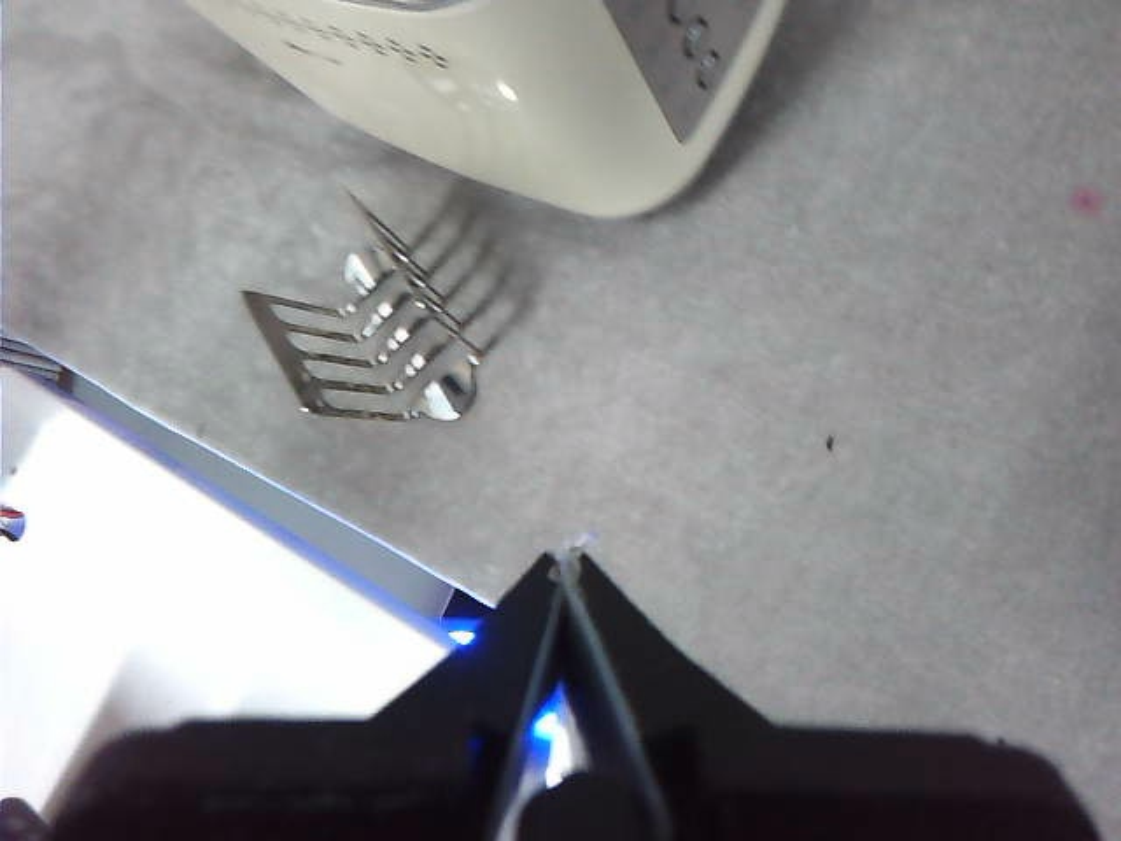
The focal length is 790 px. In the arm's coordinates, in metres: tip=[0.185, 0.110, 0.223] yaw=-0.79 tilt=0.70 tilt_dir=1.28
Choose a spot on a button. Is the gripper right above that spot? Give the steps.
Button: pixel (694, 39)
Going straight down, the gripper lands at: (762, 592)
Gap right in the image ≈ -0.002 m
Gap up in the image ≈ 0.195 m
Image right, in the arm's axes = (cos(yaw), sin(yaw)) = (cos(-0.79), sin(-0.79)) = (0.704, -0.710)
Image up, in the arm's axes = (-sin(yaw), cos(yaw)) = (0.710, 0.704)
Move = gap right * image right + gap up * image up = -0.002 * (0.704, -0.710) + 0.195 * (0.710, 0.704) = (0.137, 0.139) m
Goal = tip + move = (0.185, 0.110) + (0.137, 0.139) = (0.322, 0.249) m
Distance to move = sqrt(0.137^2 + 0.139^2) = 0.195 m
Lined up (within 0.02 m)? 0.195 >= 0.02, so no
